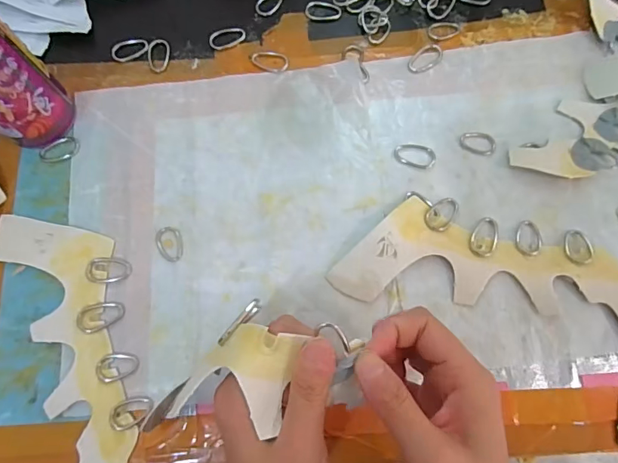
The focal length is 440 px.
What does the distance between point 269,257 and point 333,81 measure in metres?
0.167

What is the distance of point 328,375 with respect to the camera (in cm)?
22.1

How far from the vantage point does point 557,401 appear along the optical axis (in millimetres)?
315

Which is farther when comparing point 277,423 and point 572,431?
point 572,431

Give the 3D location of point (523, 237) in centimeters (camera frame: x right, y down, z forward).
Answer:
(16.8, 0.5, 34.5)

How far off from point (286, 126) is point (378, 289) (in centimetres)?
15.8

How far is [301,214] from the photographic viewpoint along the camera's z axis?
13.98 inches

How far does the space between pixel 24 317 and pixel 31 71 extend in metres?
0.187

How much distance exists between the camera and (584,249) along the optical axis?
0.337m

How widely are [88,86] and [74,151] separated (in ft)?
0.208

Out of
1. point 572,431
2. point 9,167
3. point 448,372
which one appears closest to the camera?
point 448,372

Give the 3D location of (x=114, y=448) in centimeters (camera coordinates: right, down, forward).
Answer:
(-13.7, 15.3, 31.1)

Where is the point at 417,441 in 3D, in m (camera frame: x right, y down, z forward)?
(0.051, 0.098, 0.205)

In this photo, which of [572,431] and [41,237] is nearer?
[572,431]

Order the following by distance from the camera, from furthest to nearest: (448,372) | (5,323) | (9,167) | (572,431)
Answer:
(9,167) → (5,323) → (572,431) → (448,372)

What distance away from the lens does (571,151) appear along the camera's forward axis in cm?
35.9

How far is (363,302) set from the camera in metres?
0.332

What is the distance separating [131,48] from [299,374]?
346mm

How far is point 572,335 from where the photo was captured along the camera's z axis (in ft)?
1.070

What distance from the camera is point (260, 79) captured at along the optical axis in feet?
1.298

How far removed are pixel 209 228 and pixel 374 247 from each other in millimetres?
133

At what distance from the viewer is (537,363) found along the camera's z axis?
323 mm

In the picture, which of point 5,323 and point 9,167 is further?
point 9,167
